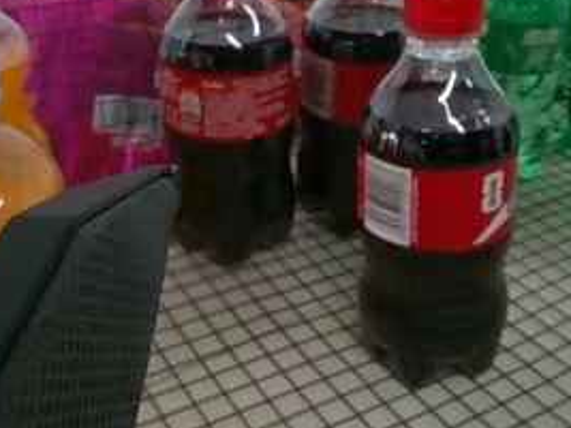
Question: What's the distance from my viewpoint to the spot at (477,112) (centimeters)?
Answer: approx. 29.8cm

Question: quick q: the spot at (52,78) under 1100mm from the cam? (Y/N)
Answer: Y

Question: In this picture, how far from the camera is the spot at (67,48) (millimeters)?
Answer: approx. 471mm

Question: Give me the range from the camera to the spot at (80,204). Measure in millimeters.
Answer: approx. 86mm

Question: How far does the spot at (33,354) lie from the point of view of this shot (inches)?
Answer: approx. 2.7in

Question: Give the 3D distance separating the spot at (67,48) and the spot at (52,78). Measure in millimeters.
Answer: approx. 20mm

